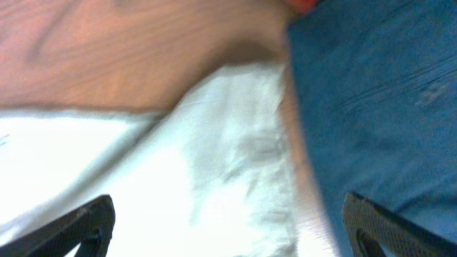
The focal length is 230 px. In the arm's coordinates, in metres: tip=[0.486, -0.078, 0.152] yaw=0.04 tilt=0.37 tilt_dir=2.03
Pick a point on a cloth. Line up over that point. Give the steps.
Cloth: at (373, 48)
Going straight down, the gripper lands at: (250, 147)
Offset right in the picture ~ 0.107 m
Offset up in the picture ~ 0.095 m
Picture right, in the arm's axes = (cos(yaw), sin(yaw)) = (cos(0.04), sin(0.04)) = (0.999, 0.040)
Picture up, in the arm's axes = (-sin(yaw), cos(yaw)) = (-0.040, 0.999)
Move = offset right * picture right + offset up * picture up = 0.107 * (0.999, 0.040) + 0.095 * (-0.040, 0.999) = (0.103, 0.099) m
New position = tip + move = (0.486, -0.078) + (0.103, 0.099) = (0.589, 0.021) m
Distance to move = sqrt(0.103**2 + 0.099**2) = 0.143 m
Lined up to begin with (within 0.02 m)? 0.143 >= 0.02, so no
